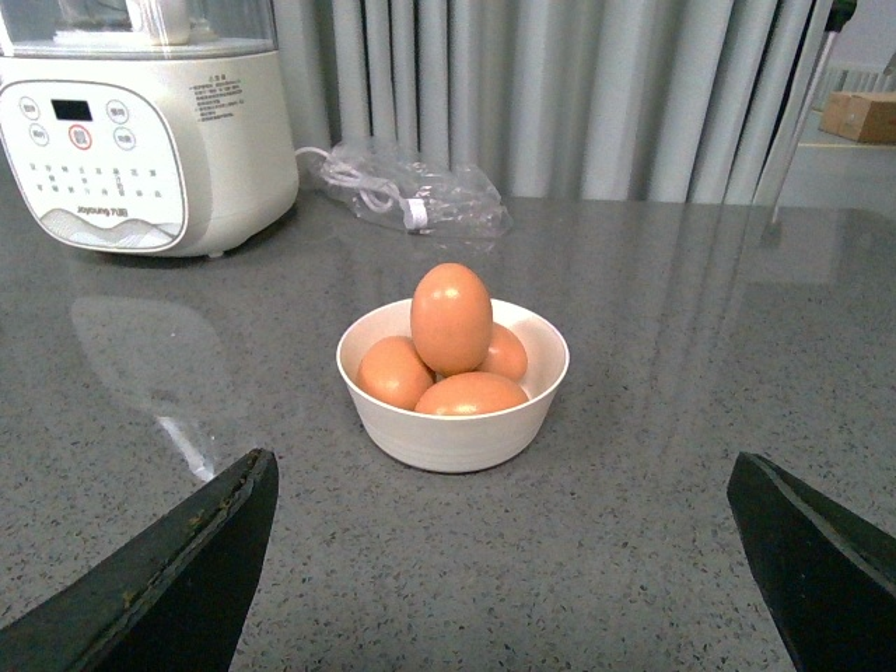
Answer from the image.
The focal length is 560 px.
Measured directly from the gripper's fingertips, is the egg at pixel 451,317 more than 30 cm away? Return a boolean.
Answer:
False
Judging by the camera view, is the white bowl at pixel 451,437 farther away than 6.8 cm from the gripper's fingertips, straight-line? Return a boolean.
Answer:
True
